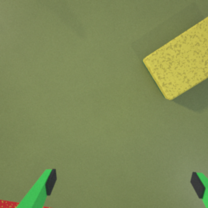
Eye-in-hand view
[INFO] the sponge seen at <190, 58> depth (from camera) (centimeters): 21.6
[INFO] the spot at pixel <193, 45> vs the spot at pixel <45, 204> closest: spot at pixel <193, 45>
[INFO] the spot at pixel <146, 165> camera depth (centimeters): 26.9
[INFO] range the spot at pixel <76, 26> to the sponge seen at <190, 58> (centimeters): 16.2
[INFO] estimated 3D distance, the spot at pixel <185, 64> to the spot at pixel <114, 11> (centimeters): 12.1
[INFO] the spot at pixel <7, 149> distance from viewpoint (centimeters): 28.6
